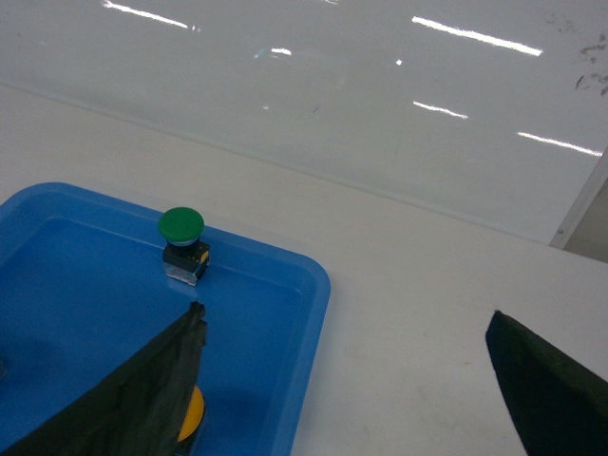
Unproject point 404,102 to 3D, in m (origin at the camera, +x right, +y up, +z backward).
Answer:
(0.116, 0.167, -0.467)

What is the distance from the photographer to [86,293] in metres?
0.346

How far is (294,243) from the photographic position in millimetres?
427

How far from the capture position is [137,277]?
1.191 ft

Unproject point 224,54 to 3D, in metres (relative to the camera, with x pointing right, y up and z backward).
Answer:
(-0.108, 0.231, -0.475)

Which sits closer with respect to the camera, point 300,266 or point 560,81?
point 300,266

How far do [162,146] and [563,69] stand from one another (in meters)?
0.494

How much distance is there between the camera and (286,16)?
442mm

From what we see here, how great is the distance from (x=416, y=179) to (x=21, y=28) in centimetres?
56.7

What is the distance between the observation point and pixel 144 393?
2.76 inches

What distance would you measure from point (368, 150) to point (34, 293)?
398 mm

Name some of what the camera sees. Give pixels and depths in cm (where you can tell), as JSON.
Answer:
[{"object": "yellow button", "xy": [192, 414]}, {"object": "green button", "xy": [181, 227], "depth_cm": 31.8}]

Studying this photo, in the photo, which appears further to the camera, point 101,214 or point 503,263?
point 503,263

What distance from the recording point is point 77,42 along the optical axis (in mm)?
501

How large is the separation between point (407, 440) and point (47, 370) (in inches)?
11.63

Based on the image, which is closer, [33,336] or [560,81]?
[33,336]

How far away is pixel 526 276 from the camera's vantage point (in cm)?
45.6

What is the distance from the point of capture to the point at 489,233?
19.42 inches
